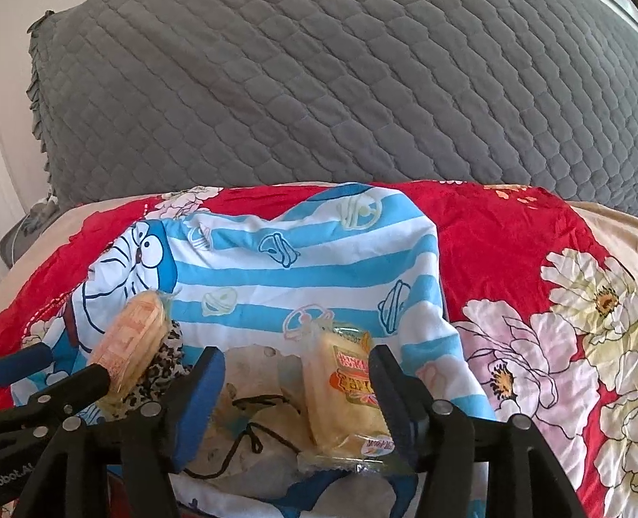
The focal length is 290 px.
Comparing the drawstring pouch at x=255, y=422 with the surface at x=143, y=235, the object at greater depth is the surface at x=143, y=235.
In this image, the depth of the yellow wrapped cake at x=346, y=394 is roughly 12 centimetres.
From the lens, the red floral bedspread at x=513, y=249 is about 24 centimetres away.
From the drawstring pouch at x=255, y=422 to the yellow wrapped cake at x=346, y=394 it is 4 centimetres.
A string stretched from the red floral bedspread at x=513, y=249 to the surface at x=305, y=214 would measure 20 centimetres.
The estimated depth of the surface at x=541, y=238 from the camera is 24 centimetres.
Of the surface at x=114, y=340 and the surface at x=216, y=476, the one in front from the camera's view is the surface at x=216, y=476.
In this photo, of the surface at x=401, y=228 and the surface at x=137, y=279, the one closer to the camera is the surface at x=401, y=228.
